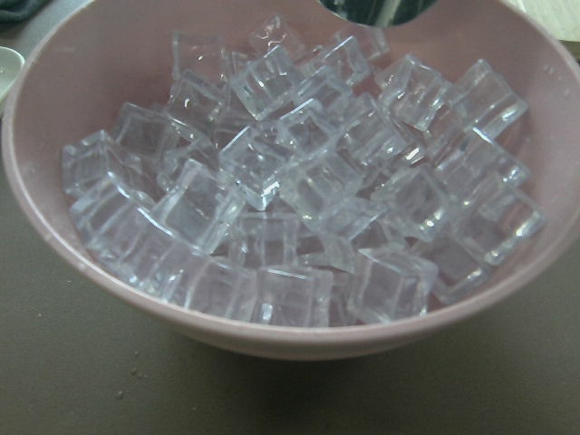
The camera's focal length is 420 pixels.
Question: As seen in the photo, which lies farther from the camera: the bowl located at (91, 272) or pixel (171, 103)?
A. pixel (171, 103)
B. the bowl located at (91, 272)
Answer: A

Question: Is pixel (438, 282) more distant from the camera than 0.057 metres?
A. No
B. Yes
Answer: B

